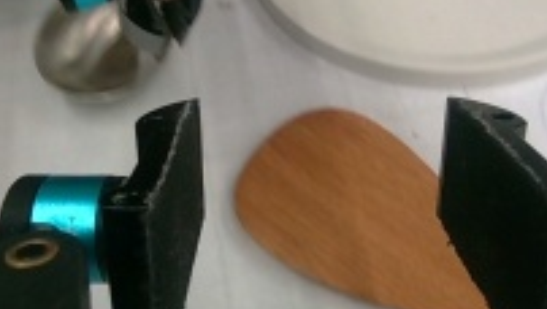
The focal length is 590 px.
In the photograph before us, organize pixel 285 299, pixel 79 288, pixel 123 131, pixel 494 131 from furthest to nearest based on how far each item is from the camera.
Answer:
pixel 123 131 → pixel 285 299 → pixel 494 131 → pixel 79 288

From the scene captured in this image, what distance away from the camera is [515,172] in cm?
8.0

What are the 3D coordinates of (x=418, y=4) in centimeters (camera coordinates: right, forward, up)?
(7.3, 29.7, 7.7)

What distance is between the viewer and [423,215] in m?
0.238

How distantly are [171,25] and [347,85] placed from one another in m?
0.129

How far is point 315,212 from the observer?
242 mm

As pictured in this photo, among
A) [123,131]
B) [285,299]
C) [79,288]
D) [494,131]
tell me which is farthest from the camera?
[123,131]

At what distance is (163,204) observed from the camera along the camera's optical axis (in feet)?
0.262

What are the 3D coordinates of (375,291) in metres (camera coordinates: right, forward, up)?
(0.038, 0.223, -0.051)

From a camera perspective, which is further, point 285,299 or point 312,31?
point 312,31

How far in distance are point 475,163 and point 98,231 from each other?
57mm

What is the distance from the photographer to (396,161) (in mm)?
252

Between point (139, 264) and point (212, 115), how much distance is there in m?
0.211

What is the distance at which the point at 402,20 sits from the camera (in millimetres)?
292

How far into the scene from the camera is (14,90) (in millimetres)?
304

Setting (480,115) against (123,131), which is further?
(123,131)

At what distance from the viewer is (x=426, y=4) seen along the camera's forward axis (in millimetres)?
296

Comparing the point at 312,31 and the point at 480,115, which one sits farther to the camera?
the point at 312,31

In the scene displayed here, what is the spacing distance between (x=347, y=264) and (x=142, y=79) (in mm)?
143

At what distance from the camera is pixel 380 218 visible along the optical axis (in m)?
0.239

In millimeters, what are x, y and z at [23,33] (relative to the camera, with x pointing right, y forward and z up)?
(-142, 327, 68)

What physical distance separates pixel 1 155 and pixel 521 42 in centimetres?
25.5

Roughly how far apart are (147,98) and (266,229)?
9.8 centimetres
